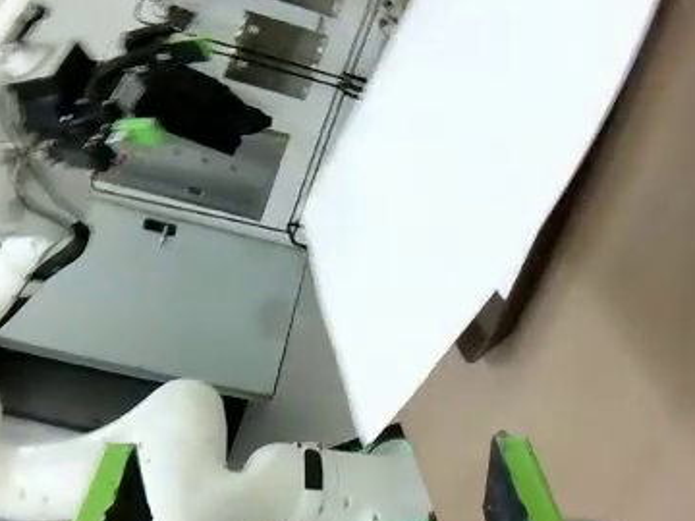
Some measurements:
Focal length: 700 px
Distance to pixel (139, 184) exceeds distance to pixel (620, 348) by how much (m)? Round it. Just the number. 3.5
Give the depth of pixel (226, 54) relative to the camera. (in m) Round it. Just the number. 3.7
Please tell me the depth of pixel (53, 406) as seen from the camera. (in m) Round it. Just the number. 4.5
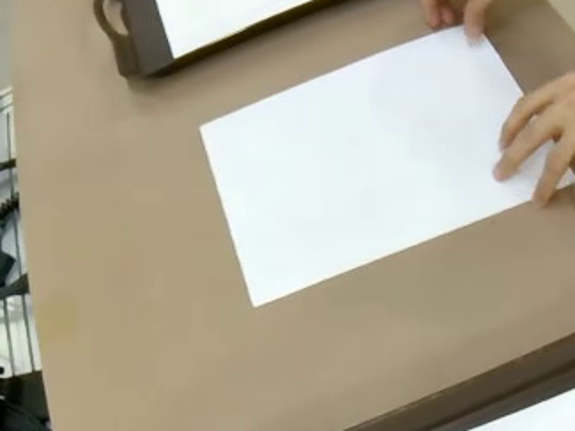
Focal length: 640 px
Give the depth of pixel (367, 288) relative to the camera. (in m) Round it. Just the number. 0.5
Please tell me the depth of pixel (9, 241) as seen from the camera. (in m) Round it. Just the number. 0.7
